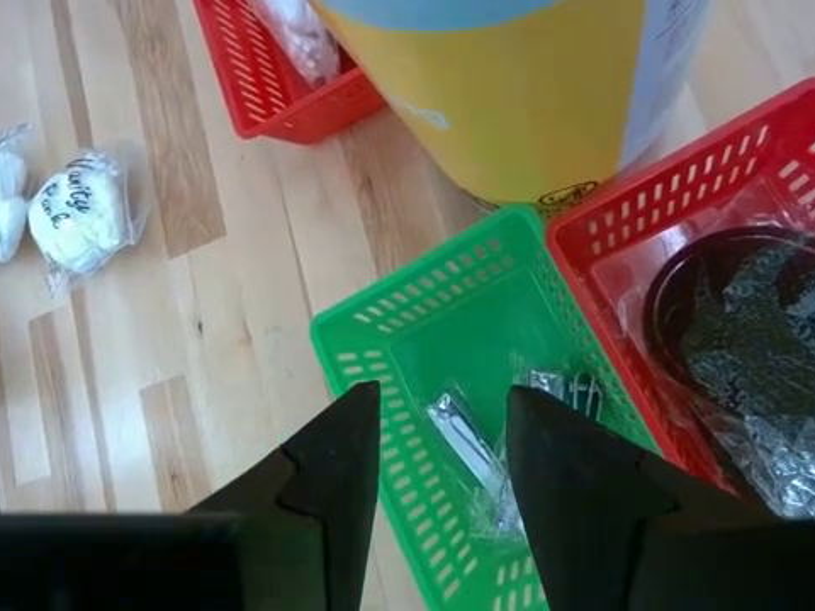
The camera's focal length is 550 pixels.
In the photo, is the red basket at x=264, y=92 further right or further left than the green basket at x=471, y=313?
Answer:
left
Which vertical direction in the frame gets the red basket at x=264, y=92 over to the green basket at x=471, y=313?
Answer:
down
